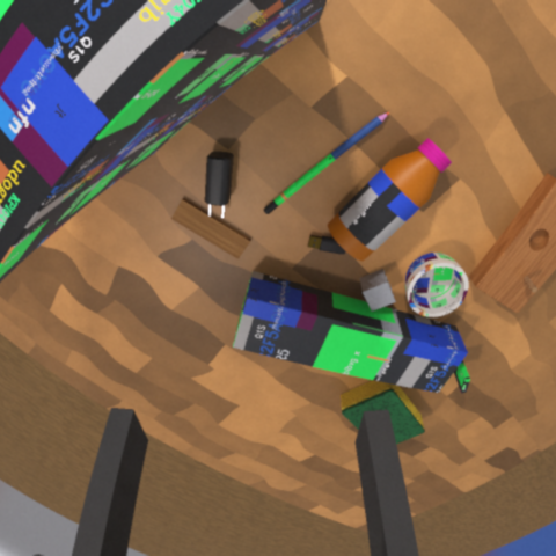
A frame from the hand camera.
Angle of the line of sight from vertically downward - 32°
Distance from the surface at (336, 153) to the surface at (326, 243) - 0.090 m
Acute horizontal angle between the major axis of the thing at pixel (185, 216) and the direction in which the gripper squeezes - 34°
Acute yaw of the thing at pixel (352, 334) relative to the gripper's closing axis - 16°
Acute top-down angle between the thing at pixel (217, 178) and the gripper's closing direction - 83°
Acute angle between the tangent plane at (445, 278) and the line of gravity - 89°
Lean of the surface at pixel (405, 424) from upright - 90°
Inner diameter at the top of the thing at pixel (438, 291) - 0.057 m
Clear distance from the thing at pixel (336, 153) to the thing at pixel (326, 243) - 0.043 m
